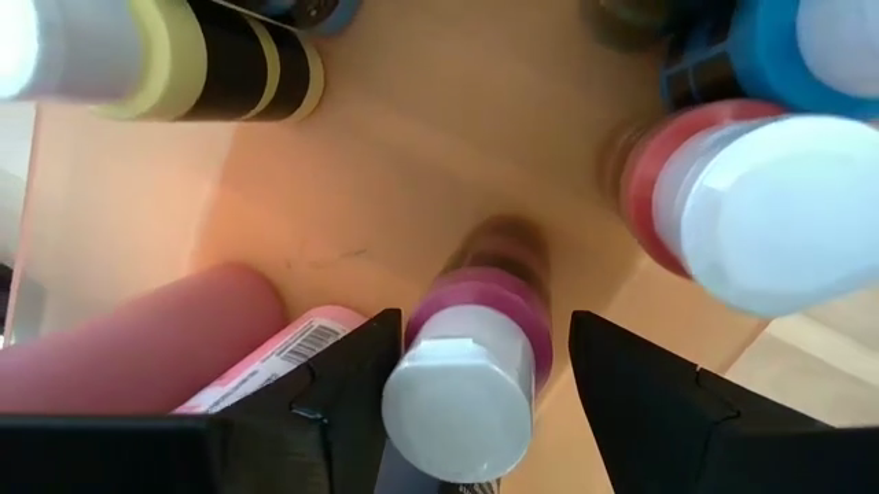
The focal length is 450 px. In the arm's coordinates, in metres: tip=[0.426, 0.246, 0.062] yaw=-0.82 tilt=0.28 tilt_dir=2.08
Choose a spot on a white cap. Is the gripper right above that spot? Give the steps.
White cap: pixel (460, 391)
Going straight down, the gripper lands at: (484, 329)
Error right in the image ≈ 0.003 m
Error up in the image ≈ 0.006 m (measured parallel to the ground, though from here the point appears below the landing spot)
Image right, in the arm's axes = (cos(yaw), sin(yaw)) = (cos(-0.82), sin(-0.82)) = (0.682, -0.731)
Image up, in the arm's axes = (-sin(yaw), cos(yaw)) = (0.731, 0.682)
Move = error right × image right + error up × image up = 0.003 × (0.682, -0.731) + 0.006 × (0.731, 0.682) = (0.006, 0.002) m
New position = tip + move = (0.426, 0.246) + (0.006, 0.002) = (0.432, 0.248) m
Distance to move = √(0.006² + 0.002²) = 0.006 m
Lined up (within 0.02 m)? 0.006 < 0.02, so yes
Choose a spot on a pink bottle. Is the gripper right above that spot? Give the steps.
Pink bottle: pixel (153, 349)
Going straight down, the gripper lands at: (484, 329)
Error right in the image ≈ -0.102 m
Error up in the image ≈ -0.018 m
Image right, in the arm's axes = (cos(yaw), sin(yaw)) = (cos(-0.82), sin(-0.82)) = (0.682, -0.731)
Image up, in the arm's axes = (-sin(yaw), cos(yaw)) = (0.731, 0.682)
Move = error right × image right + error up × image up = -0.102 × (0.682, -0.731) + (-0.018) × (0.731, 0.682) = (-0.083, 0.062) m
New position = tip + move = (0.426, 0.246) + (-0.083, 0.062) = (0.343, 0.308) m
Distance to move = √((-0.083)² + 0.062²) = 0.104 m
Lined up (within 0.02 m)? 0.104 ≥ 0.02, so no
